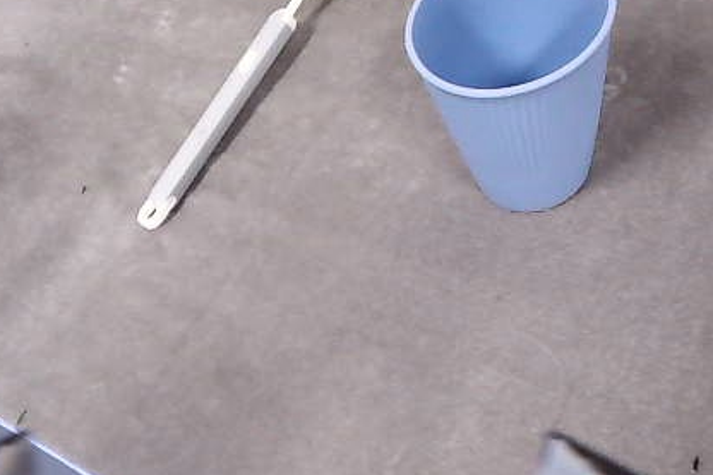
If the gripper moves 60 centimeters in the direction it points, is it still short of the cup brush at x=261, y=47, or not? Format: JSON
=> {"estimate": false}
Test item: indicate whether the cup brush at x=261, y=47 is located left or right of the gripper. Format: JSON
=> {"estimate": "left"}
